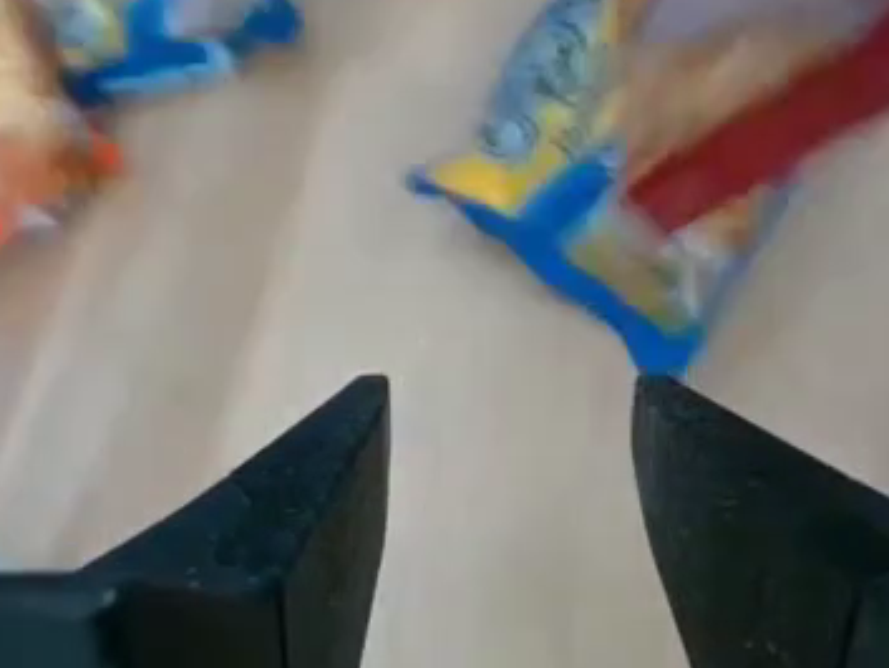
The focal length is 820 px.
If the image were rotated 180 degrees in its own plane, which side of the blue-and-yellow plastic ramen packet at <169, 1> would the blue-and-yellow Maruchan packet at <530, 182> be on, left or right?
Left.

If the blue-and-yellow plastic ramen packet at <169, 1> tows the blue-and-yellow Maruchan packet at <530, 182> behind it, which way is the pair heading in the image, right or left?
Left.

